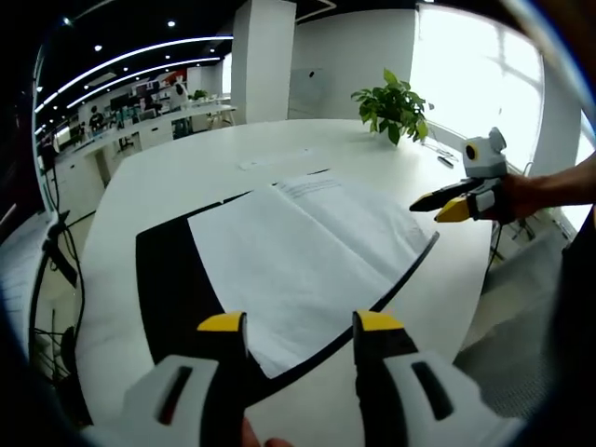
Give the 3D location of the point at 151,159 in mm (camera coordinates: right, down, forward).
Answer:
(-578, -249, 570)

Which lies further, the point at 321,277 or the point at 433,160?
the point at 433,160

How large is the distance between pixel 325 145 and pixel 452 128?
2.077 metres

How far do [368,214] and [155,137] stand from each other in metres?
2.284

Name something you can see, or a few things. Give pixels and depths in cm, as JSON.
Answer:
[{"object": "potted plant", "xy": [395, 108], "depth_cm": 69.1}, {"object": "pages", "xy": [298, 256], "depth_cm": 26.1}]

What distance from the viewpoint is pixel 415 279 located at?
241mm

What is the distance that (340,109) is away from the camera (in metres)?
2.597

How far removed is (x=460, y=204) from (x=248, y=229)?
302mm

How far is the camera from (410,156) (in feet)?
2.386

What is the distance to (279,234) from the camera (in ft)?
0.960

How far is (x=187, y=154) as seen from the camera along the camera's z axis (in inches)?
23.06

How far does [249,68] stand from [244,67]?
0.086 meters

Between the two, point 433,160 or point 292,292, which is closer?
point 292,292

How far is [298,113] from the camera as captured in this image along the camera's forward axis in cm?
322.0

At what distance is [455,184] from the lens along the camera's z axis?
0.801 feet

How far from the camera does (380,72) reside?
187.1cm

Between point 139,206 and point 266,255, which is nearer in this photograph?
point 266,255

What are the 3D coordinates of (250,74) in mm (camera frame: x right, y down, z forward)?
(-668, -2031, 2030)
